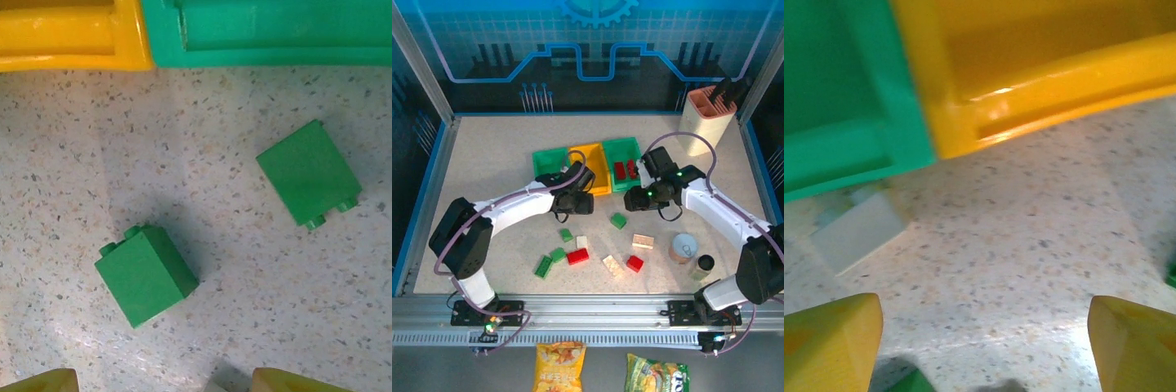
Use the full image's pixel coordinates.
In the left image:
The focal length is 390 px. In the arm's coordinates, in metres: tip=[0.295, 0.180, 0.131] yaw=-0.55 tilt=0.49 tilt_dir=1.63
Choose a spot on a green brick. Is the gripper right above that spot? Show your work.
Green brick: pixel (144, 272)
Where the gripper would land: (228, 294)
Offset right in the picture ≈ -0.036 m
Offset up in the picture ≈ 0.015 m
Picture right, in the arm's axes = (cos(yaw), sin(yaw)) = (cos(-0.55), sin(-0.55)) = (0.853, -0.523)
Picture up, in the arm's axes = (-sin(yaw), cos(yaw)) = (0.523, 0.853)
Move = offset right × picture right + offset up × picture up = -0.036 × (0.853, -0.523) + 0.015 × (0.523, 0.853) = (-0.023, 0.032) m
New position = tip + move = (0.295, 0.180) + (-0.023, 0.032) = (0.272, 0.212) m
Distance to move = √((-0.023)² + 0.032²) = 0.039 m
Lined up (within 0.02 m)? 0.039 ≥ 0.02, so no
